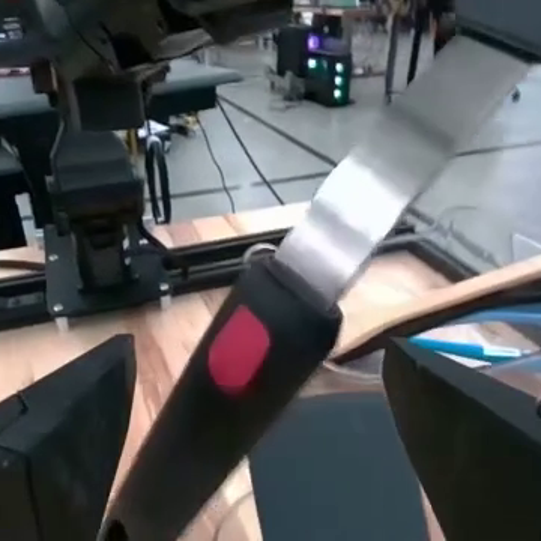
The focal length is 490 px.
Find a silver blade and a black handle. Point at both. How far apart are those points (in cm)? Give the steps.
Silver blade: pixel (380, 196), depth ≈ 10.4 cm
Black handle: pixel (238, 361), depth ≈ 11.4 cm
Difference across the image ≈ 4.7 cm
Depth difference = 11.4 - 10.4 = 1.0 cm
Total distance = sqrt(difference across the image^2 + depth difference^2) = sqrt(4.7^2 + 1.0^2) = 4.8 cm
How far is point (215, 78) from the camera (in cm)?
90.6
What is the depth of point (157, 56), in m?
0.177
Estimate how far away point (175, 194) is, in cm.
299.7
